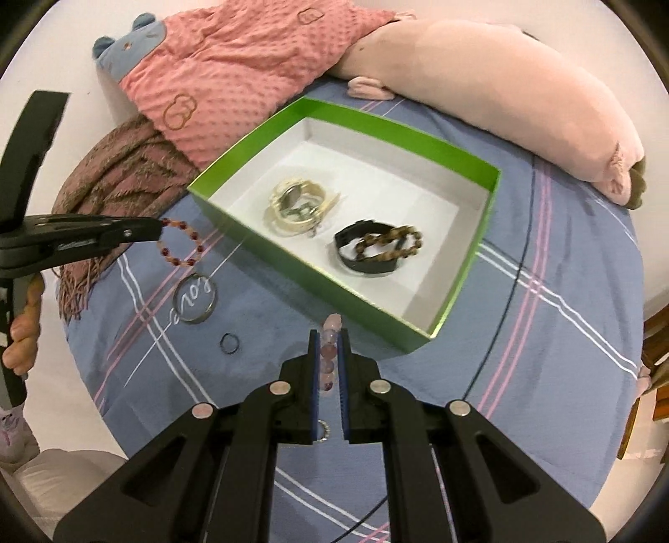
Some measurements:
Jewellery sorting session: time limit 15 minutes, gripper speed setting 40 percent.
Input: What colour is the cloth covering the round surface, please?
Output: The cloth is blue with white and pink stripes.
Input: Depth estimate for the cream watch located at [295, 205], please. [meters] Round it.
Output: It's about 0.29 meters away.
Input: Kindly provide the distance between the spot located at [523, 334] and the spot at [253, 125]. [meters] Round it.
Output: I get 0.46 meters.
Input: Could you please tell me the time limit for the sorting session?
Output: 15 minutes
Input: Let me know the depth of the spot located at [523, 334]. [meters] Round it.
Output: Estimated at 0.21 meters.
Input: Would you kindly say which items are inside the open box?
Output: A pale watch, a black band and a beaded bracelet are in the box.
Input: Between the spot at [301, 227] and the cream watch located at [295, 205], what's the distance, in meters? Round it.
Output: approx 0.05 meters
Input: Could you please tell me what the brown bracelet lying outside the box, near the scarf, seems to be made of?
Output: Small round beads
